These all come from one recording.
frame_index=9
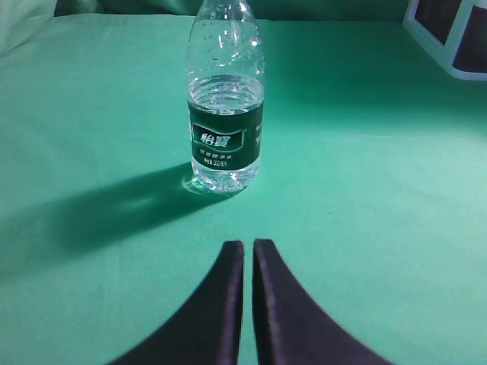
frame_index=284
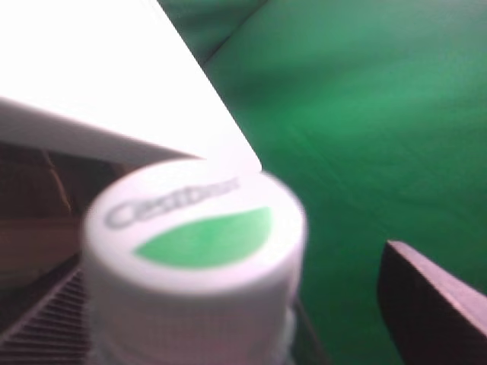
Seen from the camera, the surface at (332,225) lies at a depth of 452 millimetres.
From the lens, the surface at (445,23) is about 421 millimetres away.
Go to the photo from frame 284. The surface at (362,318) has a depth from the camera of 446 millimetres.
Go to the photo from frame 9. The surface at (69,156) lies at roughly 365 millimetres from the camera.
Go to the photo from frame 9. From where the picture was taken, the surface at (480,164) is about 371 millimetres away.
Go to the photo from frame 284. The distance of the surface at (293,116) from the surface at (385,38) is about 136 millimetres.
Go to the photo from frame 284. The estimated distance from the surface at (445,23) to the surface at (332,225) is 261 millimetres.
